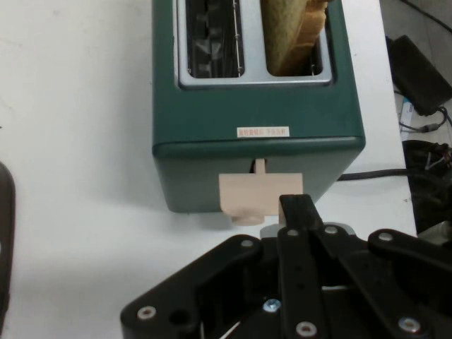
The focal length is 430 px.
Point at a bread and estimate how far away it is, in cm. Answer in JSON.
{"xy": [293, 35], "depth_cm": 26.9}
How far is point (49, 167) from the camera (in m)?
0.396
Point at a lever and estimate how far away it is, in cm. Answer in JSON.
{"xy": [258, 194], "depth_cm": 24.8}
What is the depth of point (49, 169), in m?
0.395
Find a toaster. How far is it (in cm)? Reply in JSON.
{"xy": [258, 152], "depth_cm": 24.6}
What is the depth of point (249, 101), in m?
0.249
